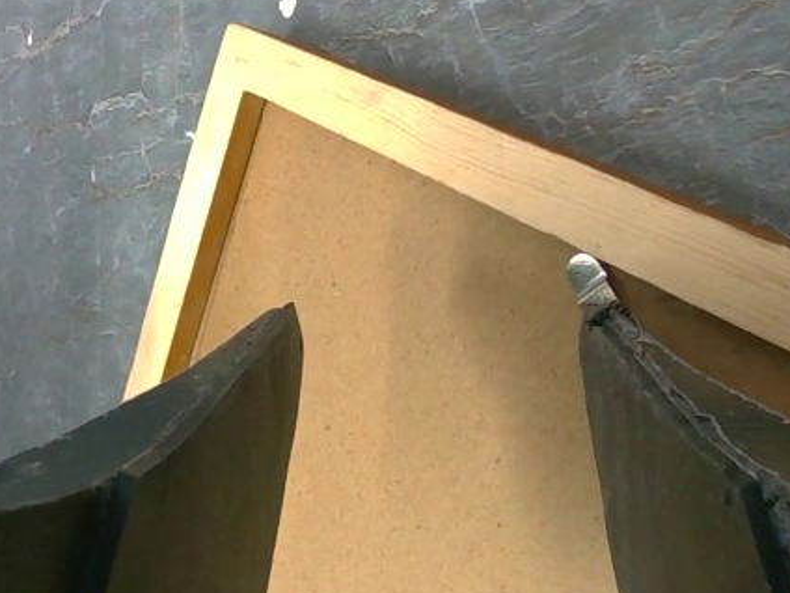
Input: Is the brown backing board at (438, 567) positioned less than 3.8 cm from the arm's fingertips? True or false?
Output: False.
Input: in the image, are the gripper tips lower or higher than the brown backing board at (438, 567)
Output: Higher.
